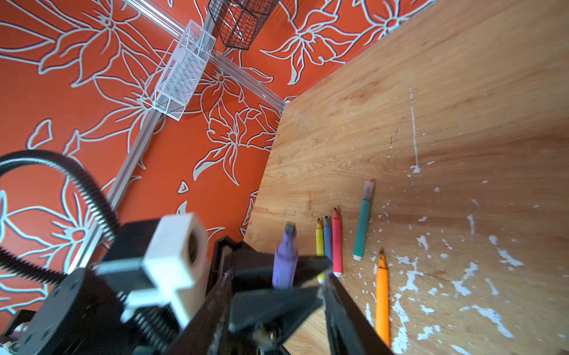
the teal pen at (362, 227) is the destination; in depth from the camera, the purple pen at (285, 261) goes farther
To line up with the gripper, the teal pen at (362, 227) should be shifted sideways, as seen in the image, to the left.
